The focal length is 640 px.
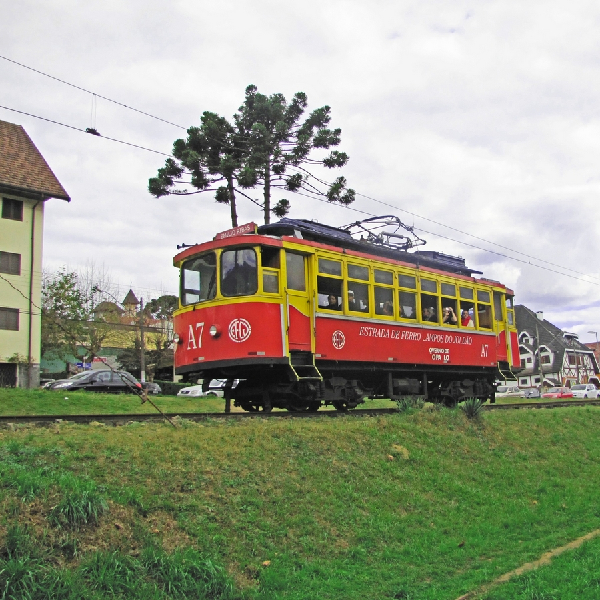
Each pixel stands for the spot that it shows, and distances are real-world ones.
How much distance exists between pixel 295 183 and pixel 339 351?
14041 millimetres

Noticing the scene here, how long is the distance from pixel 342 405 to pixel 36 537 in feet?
29.5

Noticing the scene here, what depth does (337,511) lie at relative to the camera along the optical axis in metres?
7.04

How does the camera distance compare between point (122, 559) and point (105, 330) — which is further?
point (105, 330)

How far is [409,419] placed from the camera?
10.9 m

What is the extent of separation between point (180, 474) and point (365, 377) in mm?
7417

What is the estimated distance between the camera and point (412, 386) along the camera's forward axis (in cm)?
1409

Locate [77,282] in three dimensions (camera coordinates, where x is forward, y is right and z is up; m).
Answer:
(40.09, -13.91, 1.10)

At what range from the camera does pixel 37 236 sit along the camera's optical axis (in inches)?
1200

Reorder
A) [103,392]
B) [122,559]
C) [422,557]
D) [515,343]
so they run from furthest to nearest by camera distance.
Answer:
[103,392] > [515,343] > [422,557] > [122,559]

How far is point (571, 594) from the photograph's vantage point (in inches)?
218

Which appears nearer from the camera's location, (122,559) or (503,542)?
(122,559)

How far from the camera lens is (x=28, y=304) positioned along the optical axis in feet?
98.7

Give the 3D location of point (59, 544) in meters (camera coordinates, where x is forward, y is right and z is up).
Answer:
(4.91, -1.84, -1.87)

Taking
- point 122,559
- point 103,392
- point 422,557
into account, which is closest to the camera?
point 122,559

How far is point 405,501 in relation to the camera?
25.8 ft

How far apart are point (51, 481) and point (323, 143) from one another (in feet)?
73.6

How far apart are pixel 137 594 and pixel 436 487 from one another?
4.89 meters

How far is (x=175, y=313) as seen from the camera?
41.0ft

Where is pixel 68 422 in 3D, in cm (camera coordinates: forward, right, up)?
(909, -328, -173)

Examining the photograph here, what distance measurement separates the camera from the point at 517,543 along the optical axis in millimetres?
7281

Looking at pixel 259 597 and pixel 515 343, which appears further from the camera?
pixel 515 343

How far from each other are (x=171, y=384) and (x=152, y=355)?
9.73 m
